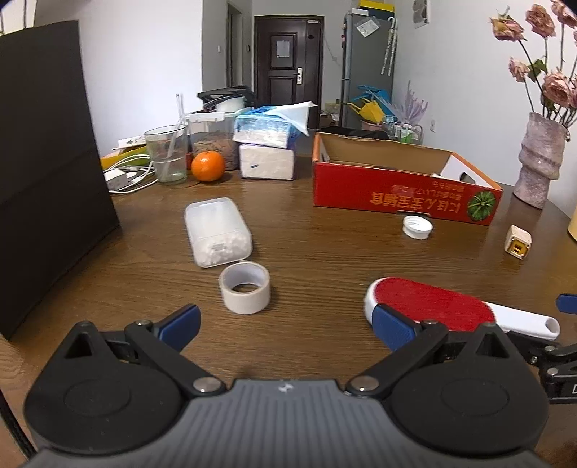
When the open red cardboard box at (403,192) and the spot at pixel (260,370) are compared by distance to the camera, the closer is the spot at pixel (260,370).
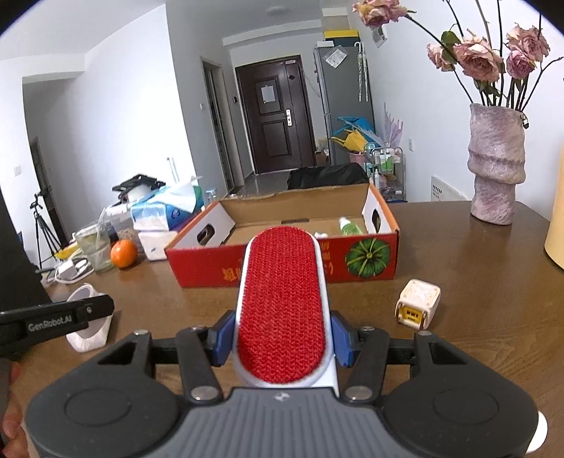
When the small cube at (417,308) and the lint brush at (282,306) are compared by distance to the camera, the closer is the lint brush.
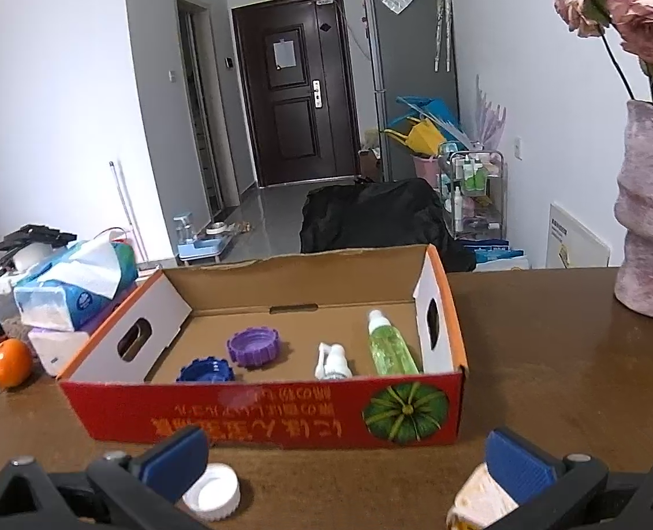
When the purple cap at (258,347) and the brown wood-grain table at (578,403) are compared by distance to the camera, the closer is the brown wood-grain table.
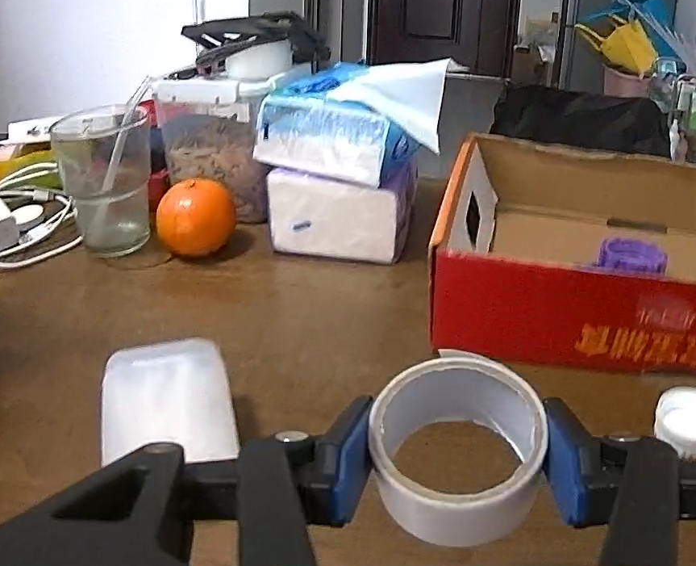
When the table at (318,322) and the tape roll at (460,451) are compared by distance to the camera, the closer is the tape roll.
